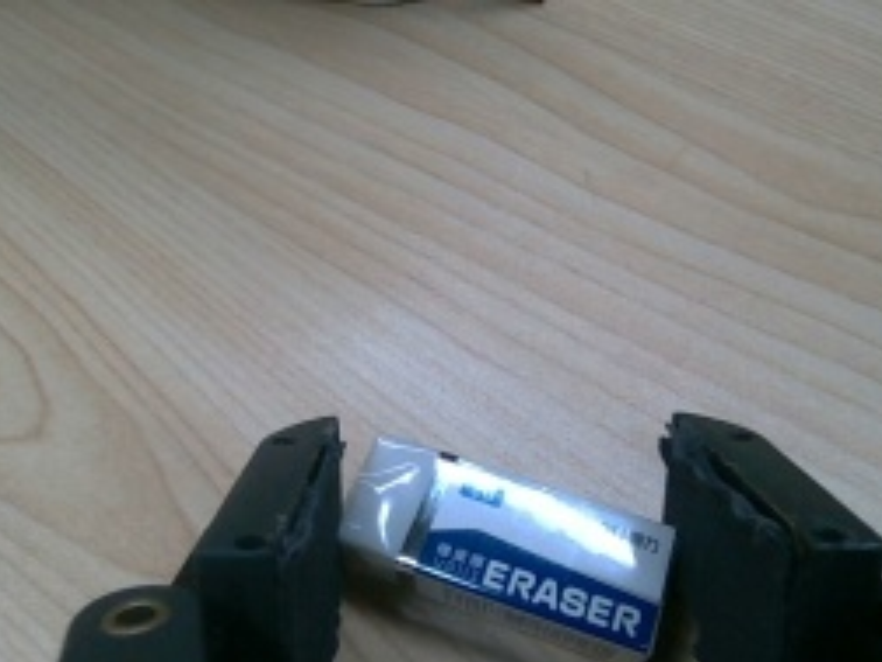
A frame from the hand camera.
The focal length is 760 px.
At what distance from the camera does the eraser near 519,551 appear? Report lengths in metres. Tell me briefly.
The distance from the camera to the eraser near 519,551 is 0.082 m.
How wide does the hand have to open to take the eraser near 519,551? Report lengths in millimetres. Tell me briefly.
Width-wise, the eraser near 519,551 comes in at 15 mm.
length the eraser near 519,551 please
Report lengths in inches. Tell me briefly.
The object referred to as the eraser near 519,551 is roughly 1.4 in long.
